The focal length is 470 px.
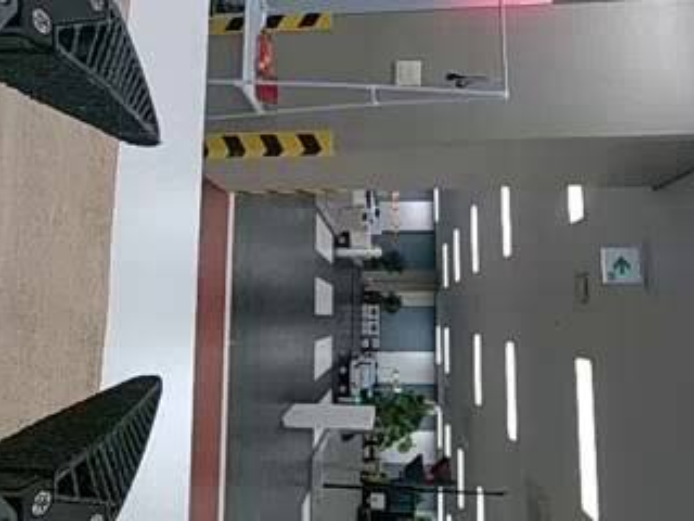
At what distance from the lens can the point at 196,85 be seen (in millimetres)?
650

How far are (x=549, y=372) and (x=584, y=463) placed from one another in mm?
1120

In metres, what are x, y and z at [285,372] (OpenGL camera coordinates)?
(-0.641, -1.156, -4.875)

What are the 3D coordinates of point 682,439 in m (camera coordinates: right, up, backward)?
(1.826, -0.977, -2.555)

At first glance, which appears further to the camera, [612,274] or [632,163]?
[612,274]

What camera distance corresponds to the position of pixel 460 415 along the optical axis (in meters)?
8.40

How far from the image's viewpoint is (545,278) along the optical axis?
4898mm

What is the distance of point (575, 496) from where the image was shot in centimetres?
401.8

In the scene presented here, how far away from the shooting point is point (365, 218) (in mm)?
8843

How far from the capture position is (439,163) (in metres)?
2.48

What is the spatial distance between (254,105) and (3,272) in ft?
6.46

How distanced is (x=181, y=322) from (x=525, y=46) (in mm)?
2205

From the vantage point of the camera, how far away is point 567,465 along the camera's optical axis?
4210 mm

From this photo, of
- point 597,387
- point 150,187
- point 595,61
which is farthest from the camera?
point 597,387

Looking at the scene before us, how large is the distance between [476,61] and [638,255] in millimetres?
1659

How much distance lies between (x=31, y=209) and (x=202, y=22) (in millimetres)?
457

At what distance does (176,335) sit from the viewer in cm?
59.4

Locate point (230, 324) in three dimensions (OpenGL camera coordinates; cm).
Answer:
(-81.3, -44.8, -329.8)

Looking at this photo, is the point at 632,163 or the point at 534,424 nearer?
the point at 632,163

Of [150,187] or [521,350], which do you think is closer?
[150,187]

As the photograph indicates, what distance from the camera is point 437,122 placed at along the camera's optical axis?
7.221 ft

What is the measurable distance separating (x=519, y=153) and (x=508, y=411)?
473.5cm

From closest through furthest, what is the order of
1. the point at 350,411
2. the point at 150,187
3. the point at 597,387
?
1. the point at 150,187
2. the point at 597,387
3. the point at 350,411
